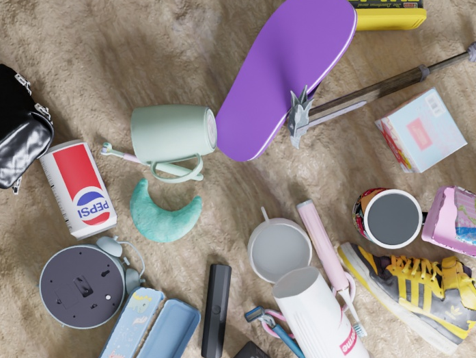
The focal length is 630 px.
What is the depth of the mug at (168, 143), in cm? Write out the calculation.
Edge pixels: (131, 139), (217, 139)
True size across the view: about 12.1 cm
Size in the image = 217 - 131 = 86 px
Depth = focal length * true size / size in the image = 630 * 12.1 / 86 = 88.6 cm
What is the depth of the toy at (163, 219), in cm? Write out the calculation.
Edge pixels: (130, 199), (197, 221)
True size across the view: about 10.5 cm
Size in the image = sqrt((197 - 130)^2 + (221 - 199)^2) = 71 px
Depth = focal length * true size / size in the image = 630 * 10.5 / 71 = 93.2 cm
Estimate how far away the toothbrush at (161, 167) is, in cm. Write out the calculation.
Edge pixels: (102, 147), (203, 178)
True size across the view: about 15.6 cm
Size in the image = sqrt((203 - 102)^2 + (178 - 147)^2) = 106 px
Depth = focal length * true size / size in the image = 630 * 15.6 / 106 = 92.7 cm
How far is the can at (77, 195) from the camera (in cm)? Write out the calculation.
Edge pixels: (59, 143), (97, 233)
True size across the view: about 13.9 cm
Size in the image = sqrt((97 - 59)^2 + (233 - 143)^2) = 98 px
Depth = focal length * true size / size in the image = 630 * 13.9 / 98 = 89.4 cm
